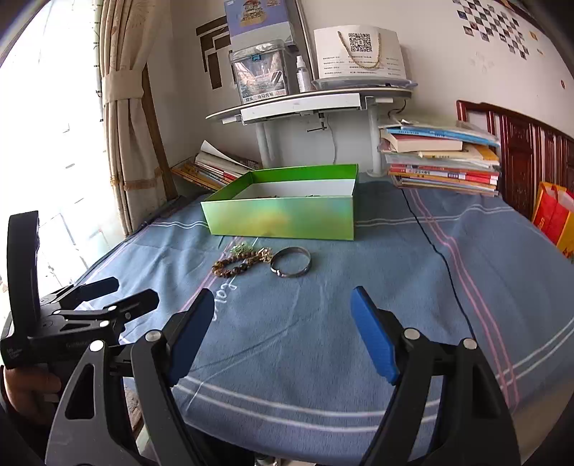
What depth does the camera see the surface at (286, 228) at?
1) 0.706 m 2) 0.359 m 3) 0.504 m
2)
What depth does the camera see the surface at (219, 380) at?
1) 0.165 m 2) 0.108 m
1)
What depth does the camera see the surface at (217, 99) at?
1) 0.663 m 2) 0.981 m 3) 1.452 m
1)
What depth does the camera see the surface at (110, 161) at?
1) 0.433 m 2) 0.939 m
1)
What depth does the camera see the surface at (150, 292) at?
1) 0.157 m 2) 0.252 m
1)
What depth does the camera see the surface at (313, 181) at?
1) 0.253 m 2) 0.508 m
2)
